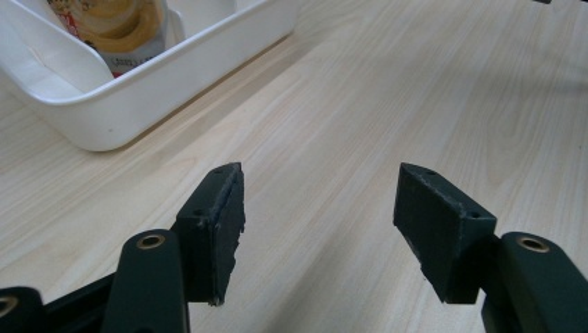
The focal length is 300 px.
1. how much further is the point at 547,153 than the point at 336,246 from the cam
About 0.05 m
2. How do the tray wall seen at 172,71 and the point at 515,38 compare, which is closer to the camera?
The tray wall seen at 172,71
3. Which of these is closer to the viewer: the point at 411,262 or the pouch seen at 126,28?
The point at 411,262
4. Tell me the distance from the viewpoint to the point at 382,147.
About 0.21 m
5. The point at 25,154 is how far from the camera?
About 0.19 m
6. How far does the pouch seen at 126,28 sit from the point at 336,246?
About 0.18 m
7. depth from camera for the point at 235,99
About 0.23 m
